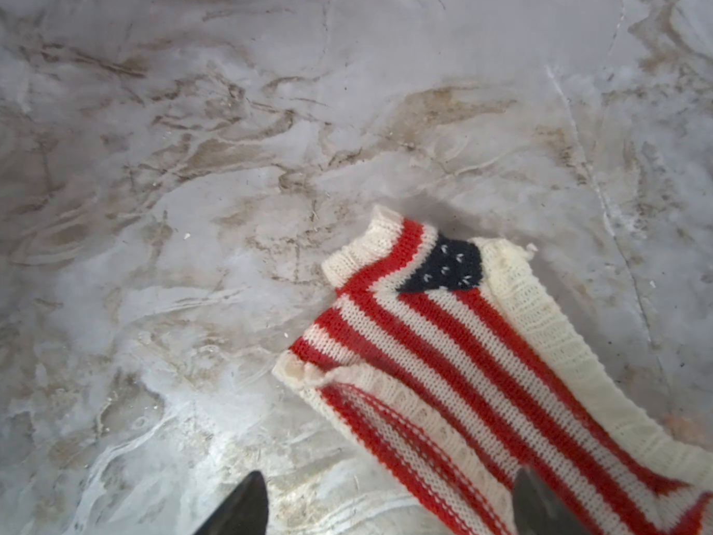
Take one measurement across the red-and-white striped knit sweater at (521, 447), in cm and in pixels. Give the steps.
Physical size ≈ 8.9 cm
Edges: (450, 528), (599, 362)
Size in pixels = √((599 - 450)² + (528 - 362)²) = 223 px
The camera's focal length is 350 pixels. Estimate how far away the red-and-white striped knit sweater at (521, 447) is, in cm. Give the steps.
Distance = focal length · physical size / size in pixels = 350 · 8.9 / 223 = 14.0 cm
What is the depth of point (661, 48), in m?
0.171
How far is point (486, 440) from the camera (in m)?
0.150
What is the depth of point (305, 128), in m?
0.188
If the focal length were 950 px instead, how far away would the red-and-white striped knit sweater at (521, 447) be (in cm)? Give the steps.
Distance = focal length · physical size / size in pixels = 950 · 8.9 / 223 = 37.9 cm
